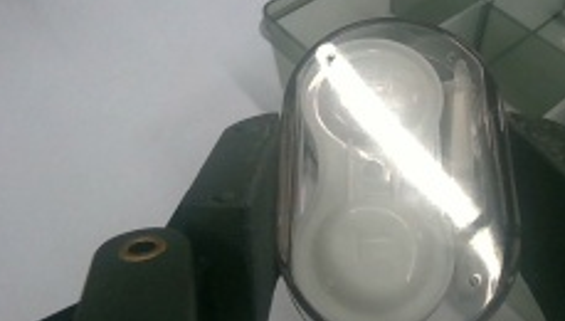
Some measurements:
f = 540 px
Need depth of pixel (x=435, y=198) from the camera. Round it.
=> Around 9 cm
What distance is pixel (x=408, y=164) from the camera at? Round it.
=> Around 9 cm
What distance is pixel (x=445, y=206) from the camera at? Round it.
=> Around 9 cm
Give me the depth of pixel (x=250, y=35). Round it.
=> Around 24 cm
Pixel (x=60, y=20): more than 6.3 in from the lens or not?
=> Yes
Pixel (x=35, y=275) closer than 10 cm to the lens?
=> No
